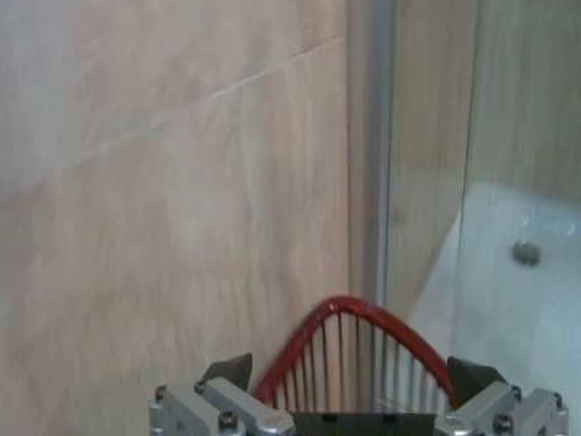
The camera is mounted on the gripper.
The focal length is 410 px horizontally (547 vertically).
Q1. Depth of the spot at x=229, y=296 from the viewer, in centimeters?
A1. 30.6 cm

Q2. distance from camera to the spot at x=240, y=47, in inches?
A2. 11.2 in

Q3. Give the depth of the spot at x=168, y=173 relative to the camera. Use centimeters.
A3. 24.6 cm

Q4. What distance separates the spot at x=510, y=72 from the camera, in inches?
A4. 15.9 in

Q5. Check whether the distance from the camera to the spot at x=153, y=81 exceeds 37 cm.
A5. no

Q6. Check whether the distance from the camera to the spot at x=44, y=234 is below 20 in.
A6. yes

